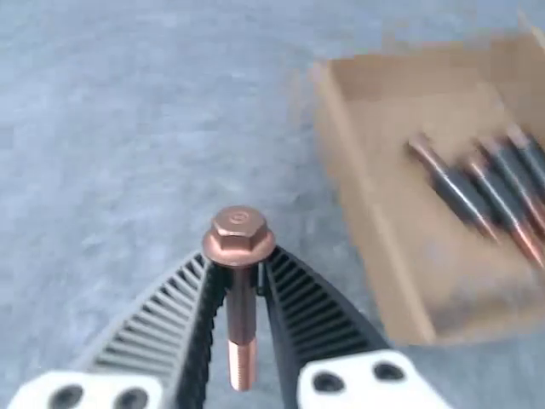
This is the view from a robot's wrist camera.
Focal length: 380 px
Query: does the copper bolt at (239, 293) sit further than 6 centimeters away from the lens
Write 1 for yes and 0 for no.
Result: 1
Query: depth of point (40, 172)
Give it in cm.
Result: About 24.0 centimeters.
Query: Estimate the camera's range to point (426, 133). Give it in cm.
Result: About 27.5 centimeters.
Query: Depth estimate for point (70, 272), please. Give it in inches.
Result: About 8.7 inches.
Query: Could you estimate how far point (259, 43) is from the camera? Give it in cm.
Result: About 30.5 centimeters.
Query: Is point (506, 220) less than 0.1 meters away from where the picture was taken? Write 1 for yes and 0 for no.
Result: 0
